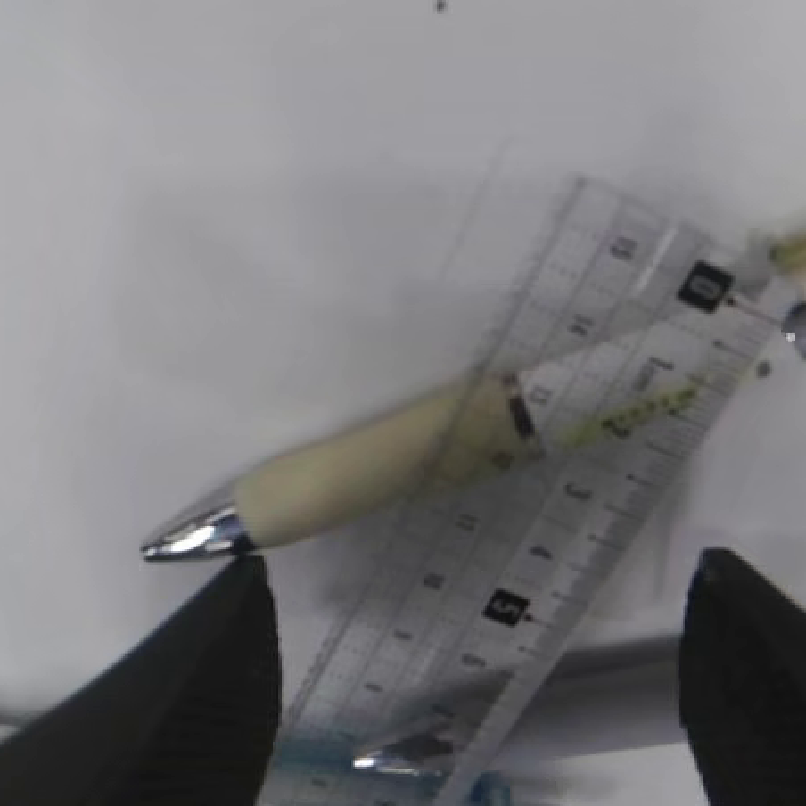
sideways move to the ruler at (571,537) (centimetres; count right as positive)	1.2
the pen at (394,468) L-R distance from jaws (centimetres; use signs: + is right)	-1.0
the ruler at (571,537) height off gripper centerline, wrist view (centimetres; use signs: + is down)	-1.0
